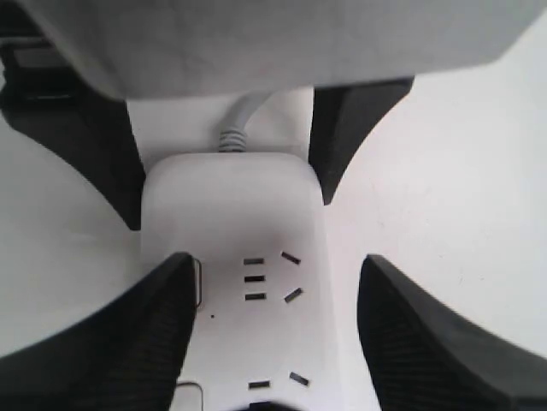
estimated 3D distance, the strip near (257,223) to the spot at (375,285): 6.4 cm.
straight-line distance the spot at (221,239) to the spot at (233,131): 5.0 cm.
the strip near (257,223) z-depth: 15.8 cm.
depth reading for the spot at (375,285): 10.3 cm.
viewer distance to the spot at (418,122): 21.2 cm.
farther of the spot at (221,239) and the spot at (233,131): The spot at (233,131).
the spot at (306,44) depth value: 5.3 cm.
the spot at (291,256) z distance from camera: 15.6 cm.
